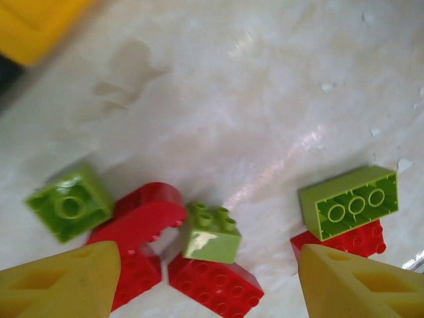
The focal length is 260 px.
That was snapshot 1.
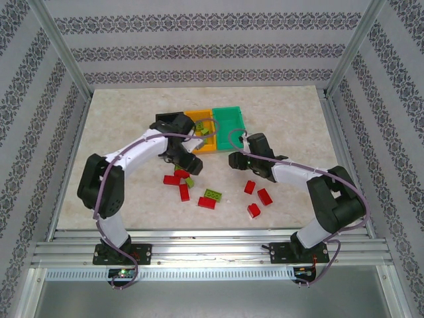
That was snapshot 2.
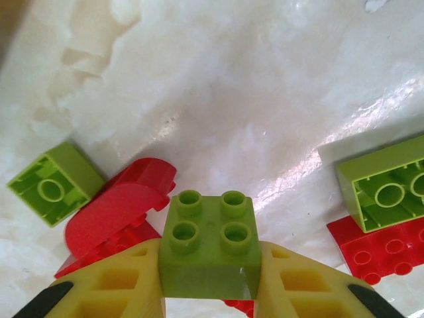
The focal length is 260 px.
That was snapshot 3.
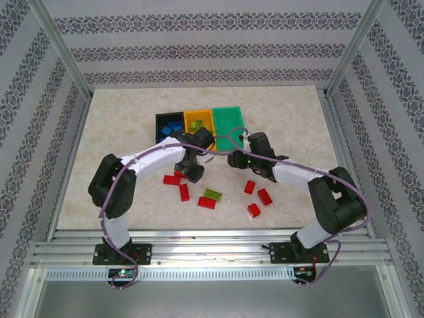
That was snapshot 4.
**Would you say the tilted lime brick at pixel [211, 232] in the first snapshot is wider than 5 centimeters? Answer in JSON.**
{"result": false}

